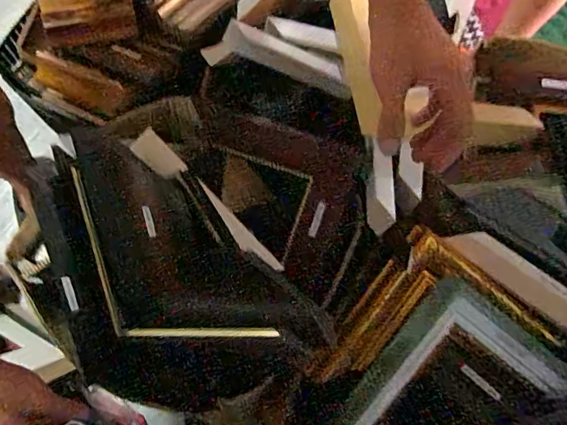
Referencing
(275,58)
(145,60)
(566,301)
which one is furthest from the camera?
(145,60)

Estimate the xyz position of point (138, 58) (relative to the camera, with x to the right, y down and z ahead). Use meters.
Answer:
(-0.218, -0.229, 0.699)

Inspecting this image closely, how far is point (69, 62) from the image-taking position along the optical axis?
0.658 meters

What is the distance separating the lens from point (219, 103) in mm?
596

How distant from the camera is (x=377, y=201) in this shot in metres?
0.488

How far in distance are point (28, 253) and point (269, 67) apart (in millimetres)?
346

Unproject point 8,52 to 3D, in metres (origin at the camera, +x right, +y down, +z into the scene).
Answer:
(-0.428, -0.249, 0.709)

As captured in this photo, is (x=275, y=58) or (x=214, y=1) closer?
(x=275, y=58)

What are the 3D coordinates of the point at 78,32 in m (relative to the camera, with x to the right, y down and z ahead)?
(-0.300, -0.263, 0.675)

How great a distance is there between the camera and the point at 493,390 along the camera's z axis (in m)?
0.509

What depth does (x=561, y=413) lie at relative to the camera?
501mm

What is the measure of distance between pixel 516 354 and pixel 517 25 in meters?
0.586

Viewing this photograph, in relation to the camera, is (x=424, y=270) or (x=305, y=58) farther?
(x=305, y=58)

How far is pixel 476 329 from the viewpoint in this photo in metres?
0.512

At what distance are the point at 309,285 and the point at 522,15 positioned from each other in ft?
2.101

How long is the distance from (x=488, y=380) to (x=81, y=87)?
63.0 centimetres

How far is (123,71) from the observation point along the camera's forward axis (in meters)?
0.691

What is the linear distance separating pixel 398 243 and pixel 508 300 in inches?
5.16

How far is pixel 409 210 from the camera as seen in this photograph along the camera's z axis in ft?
1.705

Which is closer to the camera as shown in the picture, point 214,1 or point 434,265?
point 434,265

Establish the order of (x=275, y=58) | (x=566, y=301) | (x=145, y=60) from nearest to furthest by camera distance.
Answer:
(x=566, y=301) < (x=275, y=58) < (x=145, y=60)

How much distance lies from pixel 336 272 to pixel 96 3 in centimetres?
53.1

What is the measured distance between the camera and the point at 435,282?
0.506 m
